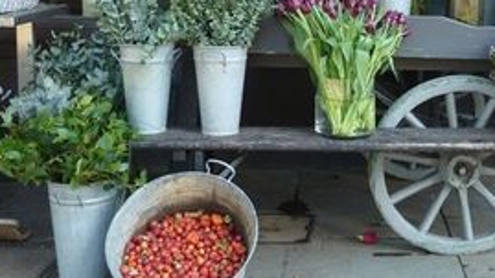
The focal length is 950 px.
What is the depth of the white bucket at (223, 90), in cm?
396.5
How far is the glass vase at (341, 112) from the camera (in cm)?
393.2
